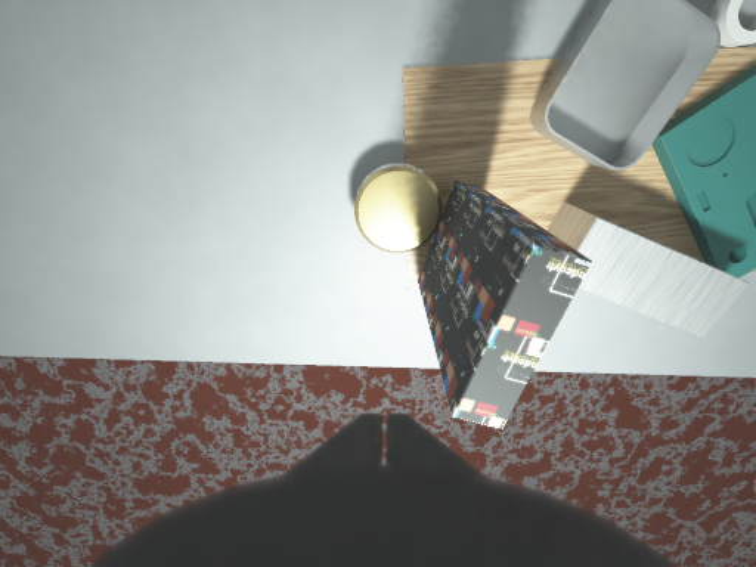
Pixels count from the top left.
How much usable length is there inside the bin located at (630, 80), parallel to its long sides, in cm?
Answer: 12.5
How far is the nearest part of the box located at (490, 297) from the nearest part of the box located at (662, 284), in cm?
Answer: 7.7
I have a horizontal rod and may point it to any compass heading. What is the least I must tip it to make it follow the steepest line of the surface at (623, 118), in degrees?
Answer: 0
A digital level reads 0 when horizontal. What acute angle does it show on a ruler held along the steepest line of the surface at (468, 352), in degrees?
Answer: 90
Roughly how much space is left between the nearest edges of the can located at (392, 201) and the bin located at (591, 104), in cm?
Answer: 10.8
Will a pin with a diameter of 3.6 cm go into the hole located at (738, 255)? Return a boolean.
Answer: false
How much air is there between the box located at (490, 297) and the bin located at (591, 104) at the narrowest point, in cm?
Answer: 7.1
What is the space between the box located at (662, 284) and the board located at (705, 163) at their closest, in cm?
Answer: 0.8
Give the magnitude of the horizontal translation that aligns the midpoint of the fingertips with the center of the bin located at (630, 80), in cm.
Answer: 23.6
